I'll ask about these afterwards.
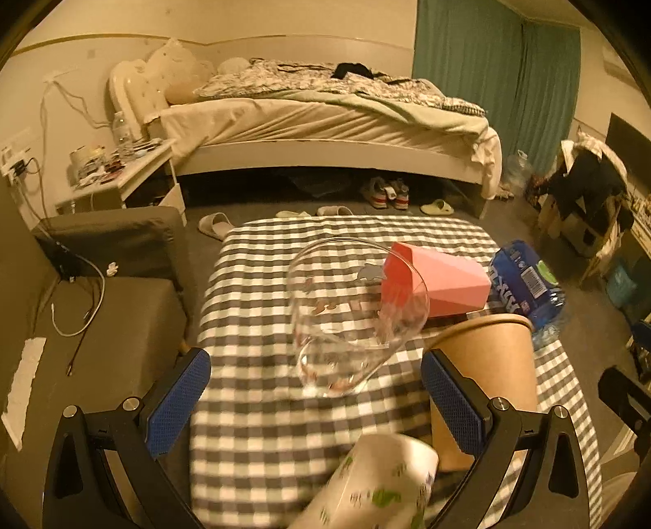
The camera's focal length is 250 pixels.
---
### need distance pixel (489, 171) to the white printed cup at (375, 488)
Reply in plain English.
Estimated: 160.0 centimeters.

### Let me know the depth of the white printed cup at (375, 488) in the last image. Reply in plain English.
Somewhere near 7.9 centimeters.

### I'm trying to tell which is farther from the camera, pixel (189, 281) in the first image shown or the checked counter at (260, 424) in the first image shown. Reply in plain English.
My answer is pixel (189, 281) in the first image shown.

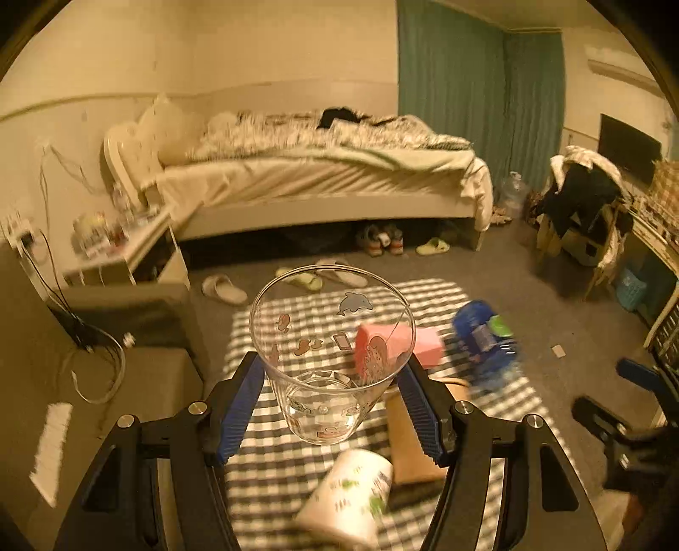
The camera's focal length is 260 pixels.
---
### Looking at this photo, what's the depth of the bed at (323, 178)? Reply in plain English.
Its depth is about 116.9 centimeters.

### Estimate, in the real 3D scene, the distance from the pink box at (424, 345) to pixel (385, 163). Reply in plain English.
Just about 111.7 centimeters.

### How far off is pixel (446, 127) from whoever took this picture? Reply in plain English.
I'd say 237.9 centimeters.

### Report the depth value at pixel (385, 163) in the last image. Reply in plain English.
I'd estimate 115.0 centimeters.

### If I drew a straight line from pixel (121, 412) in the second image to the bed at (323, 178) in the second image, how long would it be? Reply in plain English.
The distance is about 120.6 centimeters.

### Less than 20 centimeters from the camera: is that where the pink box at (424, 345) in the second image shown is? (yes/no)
no

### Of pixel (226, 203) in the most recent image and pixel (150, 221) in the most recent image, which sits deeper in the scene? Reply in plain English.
Pixel (226, 203) in the most recent image lies farther out.

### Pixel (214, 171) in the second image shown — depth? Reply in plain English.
The depth is 108.1 centimeters.

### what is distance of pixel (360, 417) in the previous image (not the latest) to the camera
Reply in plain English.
Depth: 15.5 centimeters.

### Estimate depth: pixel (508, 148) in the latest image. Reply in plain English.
About 247.9 centimeters from the camera.

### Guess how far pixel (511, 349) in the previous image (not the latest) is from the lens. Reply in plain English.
Close to 11.4 centimeters.

